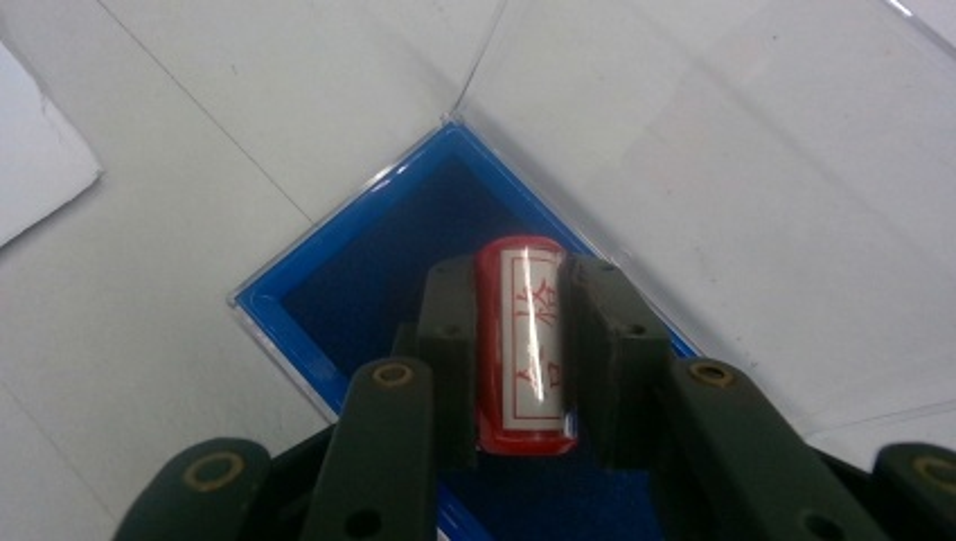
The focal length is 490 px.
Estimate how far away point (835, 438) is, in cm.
15.5
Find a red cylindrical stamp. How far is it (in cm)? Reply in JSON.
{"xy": [526, 422], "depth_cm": 8.4}
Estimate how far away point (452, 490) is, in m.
0.126
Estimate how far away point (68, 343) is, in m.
0.139
